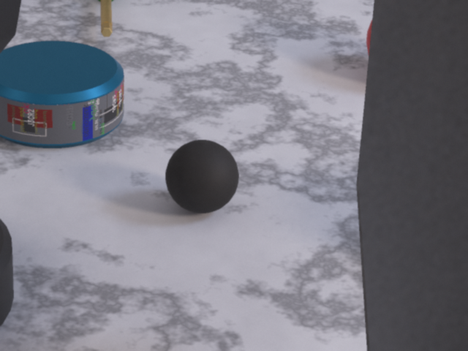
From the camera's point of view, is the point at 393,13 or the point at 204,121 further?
the point at 204,121

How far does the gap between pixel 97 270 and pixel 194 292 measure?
0.05 meters

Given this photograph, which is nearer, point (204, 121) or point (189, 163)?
point (189, 163)

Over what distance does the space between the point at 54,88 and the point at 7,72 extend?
0.04 meters

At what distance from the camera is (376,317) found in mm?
519

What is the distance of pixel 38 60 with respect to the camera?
34.74 inches

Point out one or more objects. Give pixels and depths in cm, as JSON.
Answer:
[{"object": "ball", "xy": [202, 176], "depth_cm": 77.5}]

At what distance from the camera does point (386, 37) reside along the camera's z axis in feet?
1.79

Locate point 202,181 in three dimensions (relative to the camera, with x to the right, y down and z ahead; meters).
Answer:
(-0.016, 0.003, 0.776)

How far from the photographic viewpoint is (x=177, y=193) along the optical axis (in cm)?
78.3

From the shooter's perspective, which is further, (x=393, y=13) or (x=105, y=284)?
(x=105, y=284)

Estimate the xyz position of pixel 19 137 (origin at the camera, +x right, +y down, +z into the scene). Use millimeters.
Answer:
(-124, -22, 854)

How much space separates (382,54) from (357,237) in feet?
0.79

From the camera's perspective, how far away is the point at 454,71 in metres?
0.35

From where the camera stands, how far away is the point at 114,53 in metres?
0.98

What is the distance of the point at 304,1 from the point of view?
3.544 feet

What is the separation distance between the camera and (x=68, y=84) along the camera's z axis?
85.5 centimetres

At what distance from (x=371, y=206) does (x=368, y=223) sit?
0.01 metres
